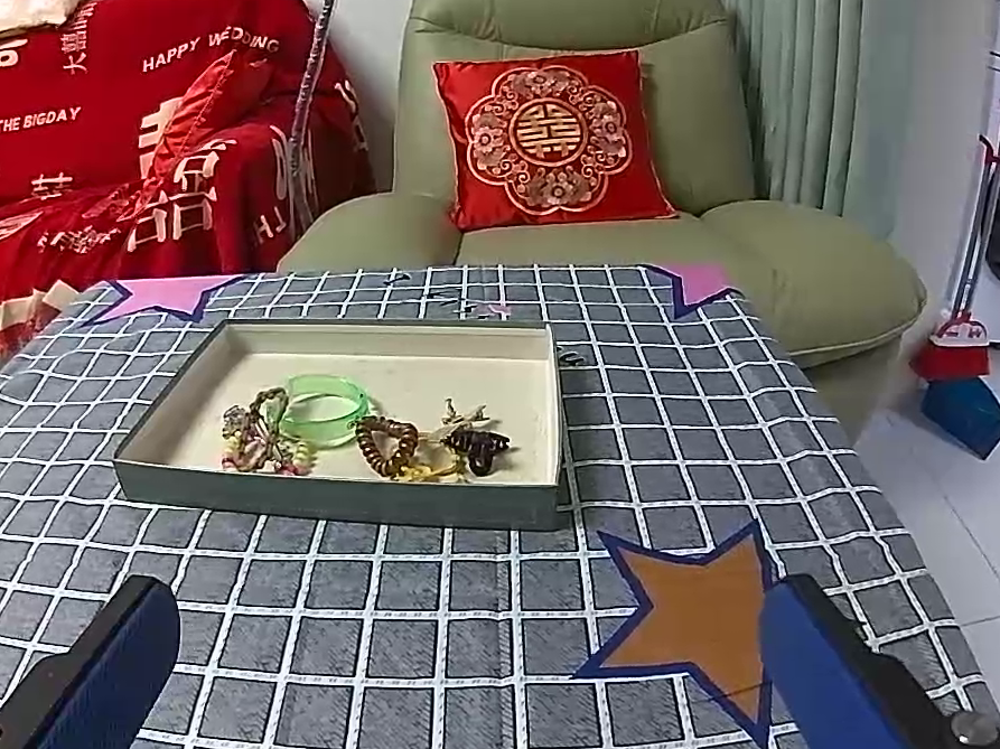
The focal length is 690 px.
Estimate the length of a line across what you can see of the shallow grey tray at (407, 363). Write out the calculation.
Actual size ≈ 30.6 cm
Edges: (145, 412), (562, 428)
Apparent size = √((562 − 145)² + (428 − 412)²) = 417 px
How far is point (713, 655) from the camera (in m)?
0.318
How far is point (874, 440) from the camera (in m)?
1.406
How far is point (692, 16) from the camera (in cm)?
132.0
